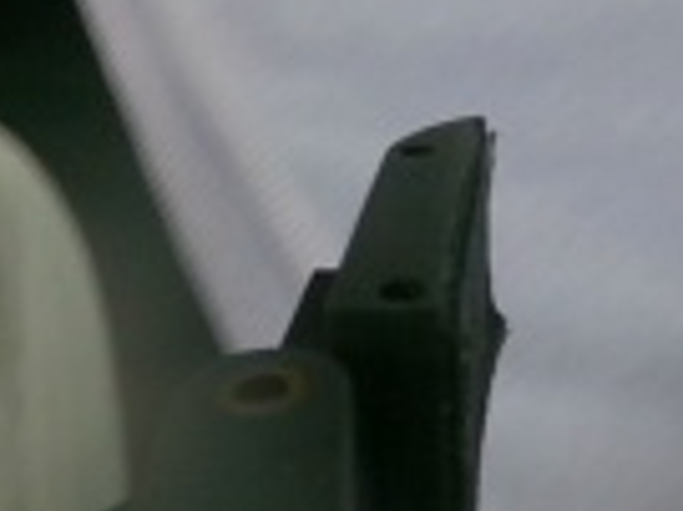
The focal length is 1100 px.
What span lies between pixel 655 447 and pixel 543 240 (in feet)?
0.13

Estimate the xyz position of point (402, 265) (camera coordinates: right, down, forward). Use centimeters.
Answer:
(0.5, 0.1, 8.1)

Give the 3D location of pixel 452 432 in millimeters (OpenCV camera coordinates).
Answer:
(8, 12, 78)

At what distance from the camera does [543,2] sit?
20.1cm

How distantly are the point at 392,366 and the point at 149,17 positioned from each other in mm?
179

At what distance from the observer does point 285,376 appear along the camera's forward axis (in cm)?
7.3

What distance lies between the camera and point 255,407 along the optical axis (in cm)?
7.0

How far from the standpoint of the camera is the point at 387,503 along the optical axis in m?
0.08

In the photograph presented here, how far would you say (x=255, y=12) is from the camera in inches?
8.94

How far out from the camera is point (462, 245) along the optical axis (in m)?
0.08

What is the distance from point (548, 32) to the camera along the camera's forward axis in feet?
0.65

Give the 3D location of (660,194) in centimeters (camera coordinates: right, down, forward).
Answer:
(5.2, -1.0, 17.4)

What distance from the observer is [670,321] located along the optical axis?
0.17m

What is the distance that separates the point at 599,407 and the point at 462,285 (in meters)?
0.09

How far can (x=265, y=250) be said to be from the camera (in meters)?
0.20
